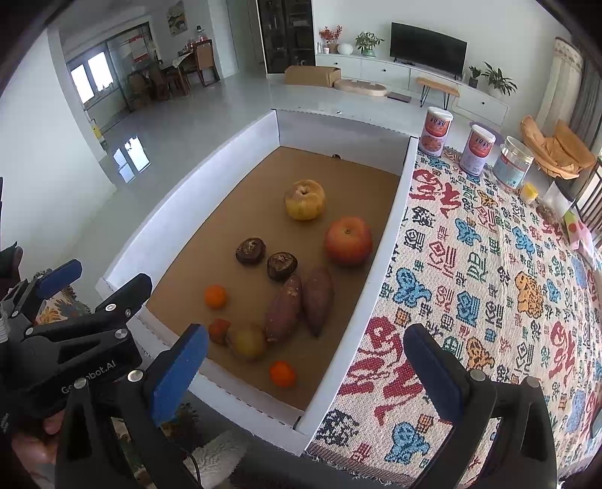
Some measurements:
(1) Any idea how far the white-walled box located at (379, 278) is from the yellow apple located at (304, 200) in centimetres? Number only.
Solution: 18
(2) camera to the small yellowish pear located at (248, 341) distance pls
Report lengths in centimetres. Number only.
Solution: 23
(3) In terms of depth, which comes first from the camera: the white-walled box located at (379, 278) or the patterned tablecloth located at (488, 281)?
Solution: white-walled box
